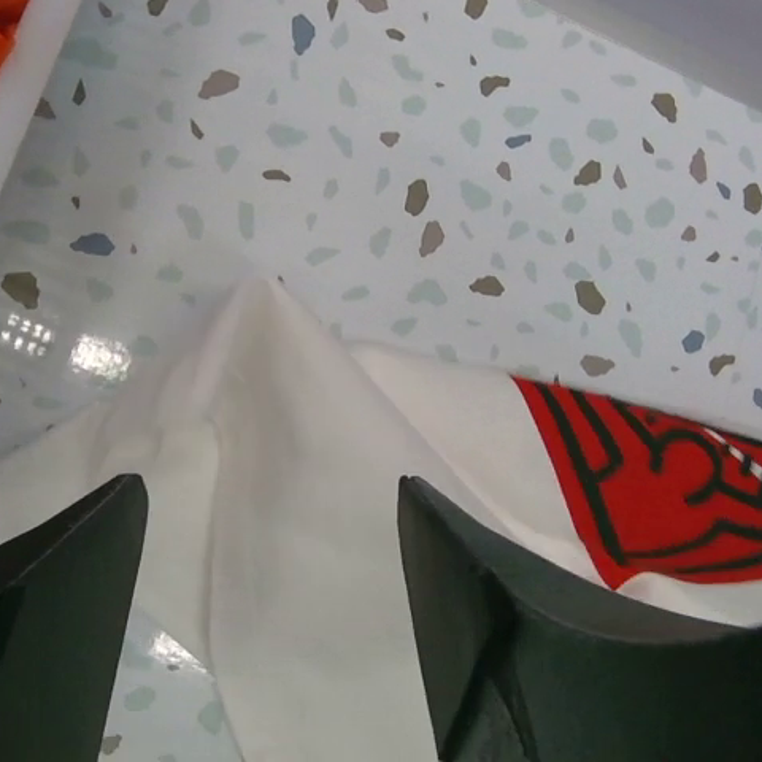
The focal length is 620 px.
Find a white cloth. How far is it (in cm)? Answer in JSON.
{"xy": [270, 437], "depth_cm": 29.6}
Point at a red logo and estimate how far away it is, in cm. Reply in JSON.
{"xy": [672, 496], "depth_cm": 32.1}
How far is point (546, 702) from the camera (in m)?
0.061
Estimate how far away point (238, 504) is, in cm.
29.8
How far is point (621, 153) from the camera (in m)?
0.350
